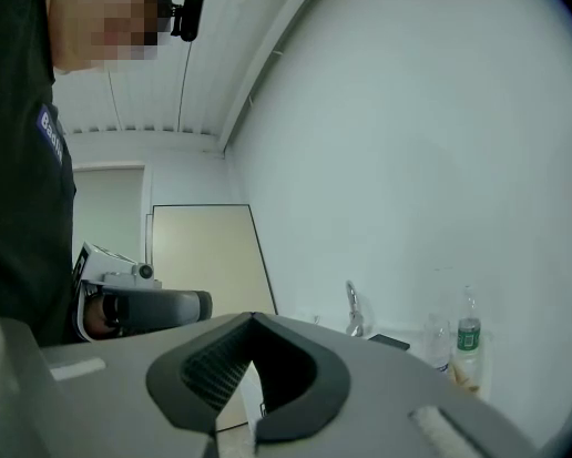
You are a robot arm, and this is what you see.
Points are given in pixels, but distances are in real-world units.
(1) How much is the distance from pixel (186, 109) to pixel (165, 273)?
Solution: About 1.806 m
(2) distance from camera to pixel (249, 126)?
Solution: About 1.613 m
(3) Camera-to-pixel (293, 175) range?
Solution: About 1.103 m
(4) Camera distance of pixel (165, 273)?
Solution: About 1.029 m
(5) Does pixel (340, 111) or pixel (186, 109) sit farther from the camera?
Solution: Pixel (186, 109)
